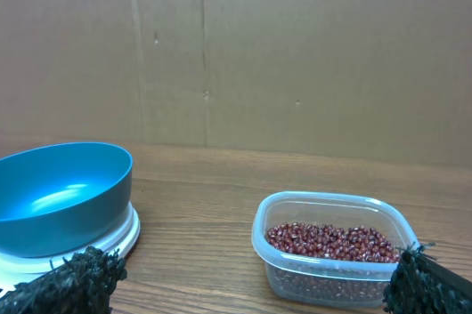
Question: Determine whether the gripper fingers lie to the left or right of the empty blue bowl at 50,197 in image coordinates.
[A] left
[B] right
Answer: [B] right

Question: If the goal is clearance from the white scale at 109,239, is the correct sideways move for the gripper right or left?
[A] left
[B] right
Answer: [B] right

